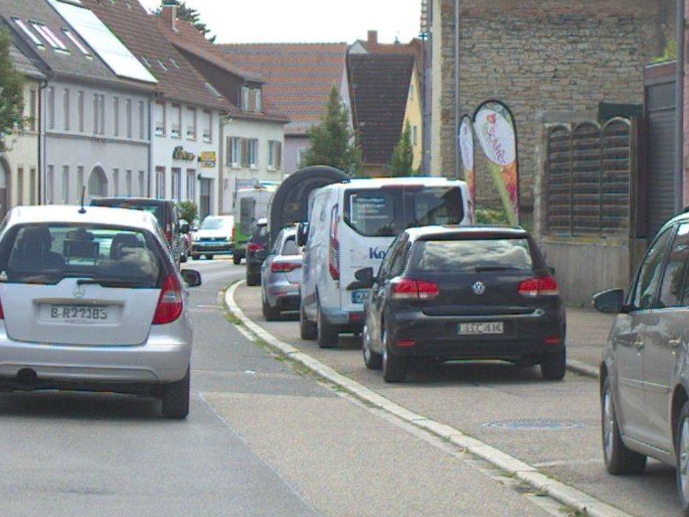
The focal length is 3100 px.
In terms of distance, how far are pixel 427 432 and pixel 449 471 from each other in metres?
3.09

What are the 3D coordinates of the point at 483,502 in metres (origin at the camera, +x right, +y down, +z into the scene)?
(0.76, 1.33, 17.10)

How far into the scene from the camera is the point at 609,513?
54.8ft

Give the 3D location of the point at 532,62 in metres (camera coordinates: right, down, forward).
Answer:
(4.28, -4.40, 70.63)

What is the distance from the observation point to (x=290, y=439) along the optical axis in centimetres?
2110

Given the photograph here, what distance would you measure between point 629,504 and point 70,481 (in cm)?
312

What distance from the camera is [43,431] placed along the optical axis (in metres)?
20.8

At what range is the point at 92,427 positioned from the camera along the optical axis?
2160cm

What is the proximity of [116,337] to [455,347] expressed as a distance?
7.31 meters

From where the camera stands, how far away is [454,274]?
29.1 meters

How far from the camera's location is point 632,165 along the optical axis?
47.0 metres

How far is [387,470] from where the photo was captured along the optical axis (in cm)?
1871

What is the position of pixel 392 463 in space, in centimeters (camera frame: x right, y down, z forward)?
(30, 126, 1929)

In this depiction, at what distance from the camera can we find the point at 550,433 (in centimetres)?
2162

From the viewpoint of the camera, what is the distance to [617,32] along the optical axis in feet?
232
